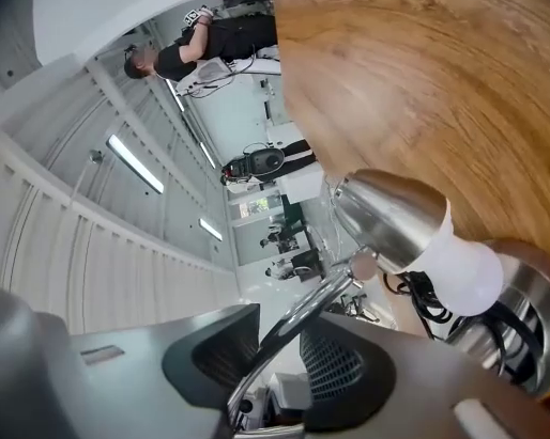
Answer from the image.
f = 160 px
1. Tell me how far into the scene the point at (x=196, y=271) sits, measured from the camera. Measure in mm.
3331 millimeters
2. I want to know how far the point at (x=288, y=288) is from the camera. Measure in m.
4.65 meters
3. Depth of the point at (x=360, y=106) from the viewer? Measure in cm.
20 centimeters
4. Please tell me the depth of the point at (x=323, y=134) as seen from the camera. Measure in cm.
36 centimeters
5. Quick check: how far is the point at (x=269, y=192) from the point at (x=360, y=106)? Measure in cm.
583 centimeters
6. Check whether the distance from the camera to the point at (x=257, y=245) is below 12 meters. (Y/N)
Y
